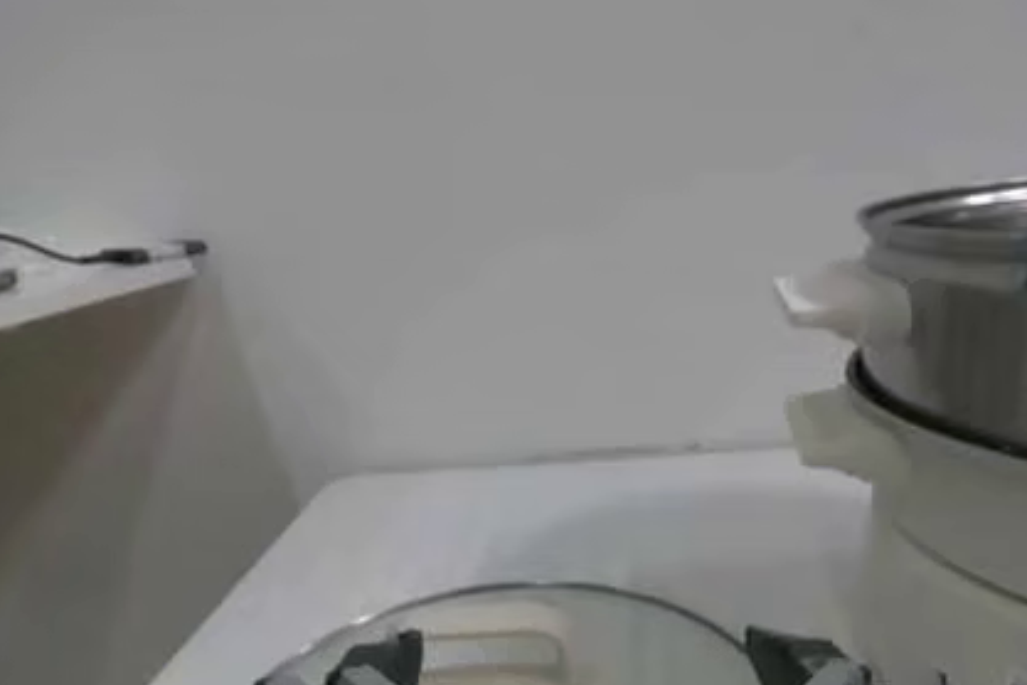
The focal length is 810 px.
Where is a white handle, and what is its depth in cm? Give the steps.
Location: (850, 301)
Edges: (779, 301), (910, 301)
Size in pixels = 910 - 779 = 131 px
True size: about 5.0 cm
Distance from the camera = focal length * true size / size in pixels = 810 * 5.0 / 131 = 30.9 cm
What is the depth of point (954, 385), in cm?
29.8
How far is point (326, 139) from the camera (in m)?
0.662
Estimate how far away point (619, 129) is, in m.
0.634
